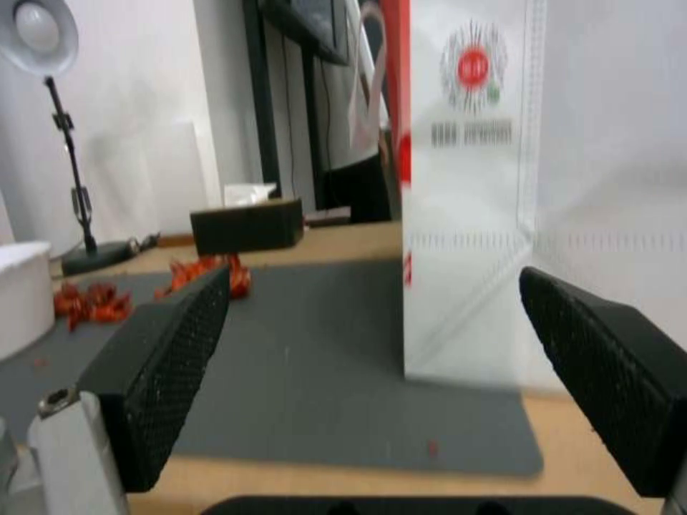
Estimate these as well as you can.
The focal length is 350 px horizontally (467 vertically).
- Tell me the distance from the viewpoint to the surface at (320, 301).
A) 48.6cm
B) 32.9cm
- A)
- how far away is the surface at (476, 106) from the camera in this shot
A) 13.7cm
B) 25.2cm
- B)
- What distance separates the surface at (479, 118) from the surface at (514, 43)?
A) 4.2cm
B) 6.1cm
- A)
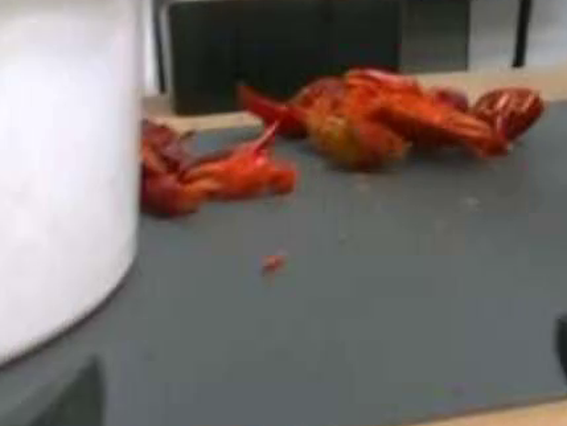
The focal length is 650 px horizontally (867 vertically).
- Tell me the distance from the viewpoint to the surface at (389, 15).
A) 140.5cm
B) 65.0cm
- B)
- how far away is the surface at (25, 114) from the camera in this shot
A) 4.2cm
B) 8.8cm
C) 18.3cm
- C)
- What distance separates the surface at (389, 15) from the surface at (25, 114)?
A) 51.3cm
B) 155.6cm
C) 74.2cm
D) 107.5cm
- A)
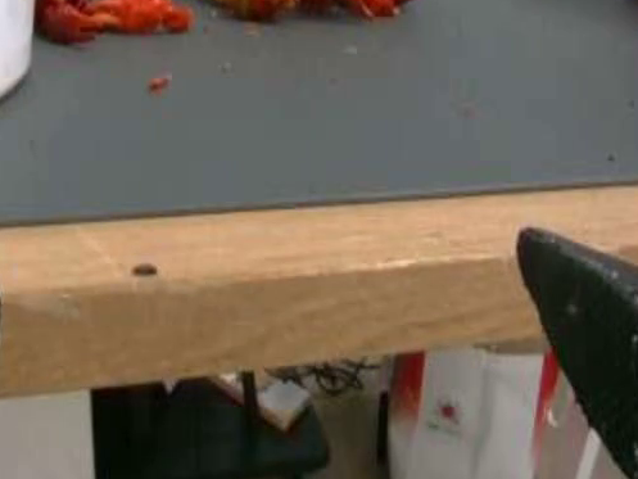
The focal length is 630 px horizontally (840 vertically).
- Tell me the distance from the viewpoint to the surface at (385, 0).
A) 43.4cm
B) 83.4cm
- A)
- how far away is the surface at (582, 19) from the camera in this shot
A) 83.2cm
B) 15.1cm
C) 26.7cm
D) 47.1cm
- D)
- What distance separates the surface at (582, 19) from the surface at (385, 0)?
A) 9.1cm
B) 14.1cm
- B)
